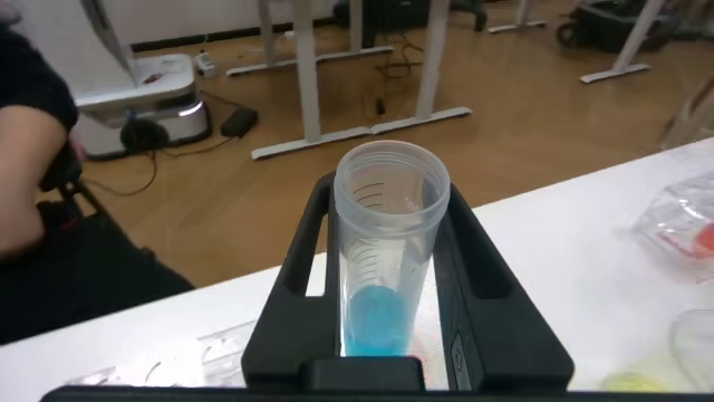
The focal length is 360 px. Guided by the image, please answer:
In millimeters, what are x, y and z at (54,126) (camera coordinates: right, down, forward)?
(-507, -125, 610)

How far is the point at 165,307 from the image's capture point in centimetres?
35.2

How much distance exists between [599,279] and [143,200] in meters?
1.582

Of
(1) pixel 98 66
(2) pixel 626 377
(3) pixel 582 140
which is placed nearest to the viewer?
(2) pixel 626 377

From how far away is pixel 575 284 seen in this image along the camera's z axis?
0.372m

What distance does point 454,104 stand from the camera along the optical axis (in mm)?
2053

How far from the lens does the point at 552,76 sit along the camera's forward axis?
230.3cm

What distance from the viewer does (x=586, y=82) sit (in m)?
2.245

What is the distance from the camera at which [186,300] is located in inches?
14.06

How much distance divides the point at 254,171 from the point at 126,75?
68.4cm

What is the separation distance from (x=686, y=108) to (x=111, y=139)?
107.38 inches

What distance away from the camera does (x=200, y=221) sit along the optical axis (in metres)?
1.402

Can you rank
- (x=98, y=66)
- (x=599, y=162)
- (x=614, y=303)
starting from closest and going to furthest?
(x=614, y=303)
(x=98, y=66)
(x=599, y=162)

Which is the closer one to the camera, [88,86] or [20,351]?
[20,351]

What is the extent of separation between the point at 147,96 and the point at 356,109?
3.345 feet

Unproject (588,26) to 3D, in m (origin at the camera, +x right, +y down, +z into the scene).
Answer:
(1.676, -1.224, 2.517)

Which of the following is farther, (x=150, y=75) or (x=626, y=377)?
(x=150, y=75)

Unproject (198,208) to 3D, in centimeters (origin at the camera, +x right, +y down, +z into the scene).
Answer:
(-61.6, 3.3, 145.3)

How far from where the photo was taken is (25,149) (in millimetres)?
555

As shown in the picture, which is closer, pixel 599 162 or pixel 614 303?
pixel 614 303

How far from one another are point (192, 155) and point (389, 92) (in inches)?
45.91

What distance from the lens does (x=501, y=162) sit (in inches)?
65.57

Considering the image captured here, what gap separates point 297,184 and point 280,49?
1502mm
